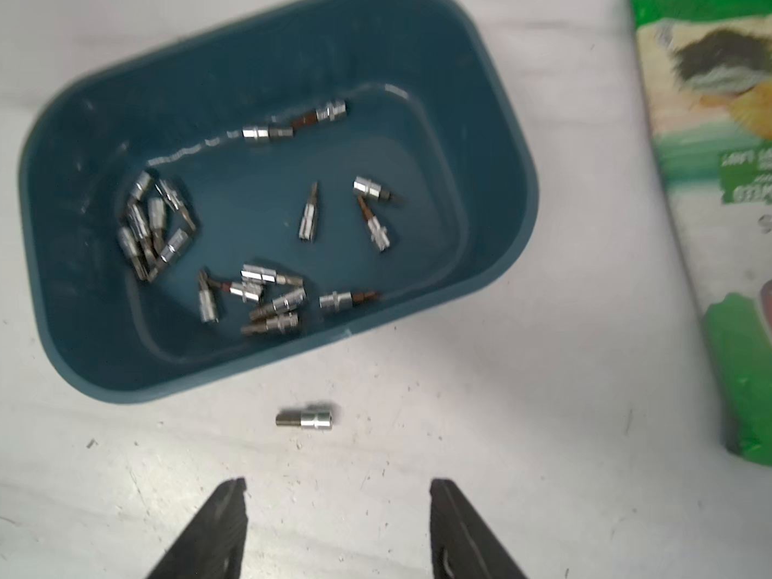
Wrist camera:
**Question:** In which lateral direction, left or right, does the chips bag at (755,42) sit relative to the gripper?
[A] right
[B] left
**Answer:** [A] right

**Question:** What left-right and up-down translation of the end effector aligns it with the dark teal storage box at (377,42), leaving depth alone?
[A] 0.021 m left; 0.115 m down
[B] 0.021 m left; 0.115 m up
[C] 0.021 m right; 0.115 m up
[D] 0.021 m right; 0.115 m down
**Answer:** [C] 0.021 m right; 0.115 m up

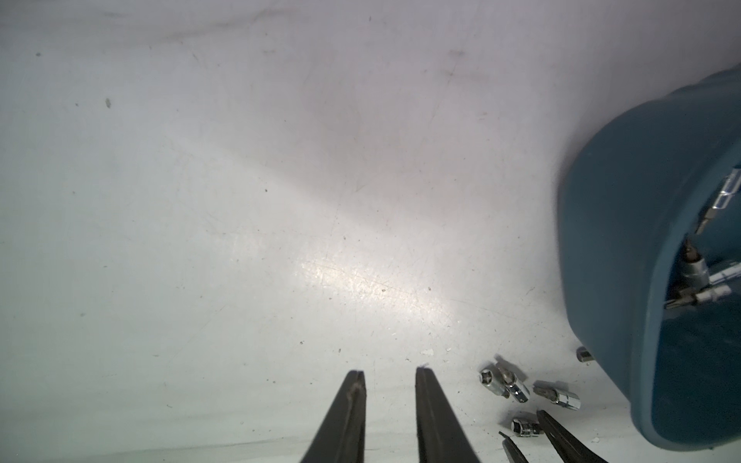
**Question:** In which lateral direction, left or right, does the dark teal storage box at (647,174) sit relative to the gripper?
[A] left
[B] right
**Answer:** [B] right

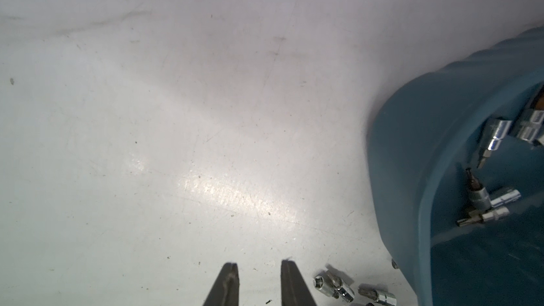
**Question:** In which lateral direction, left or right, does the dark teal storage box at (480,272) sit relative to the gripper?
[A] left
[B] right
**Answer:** [B] right

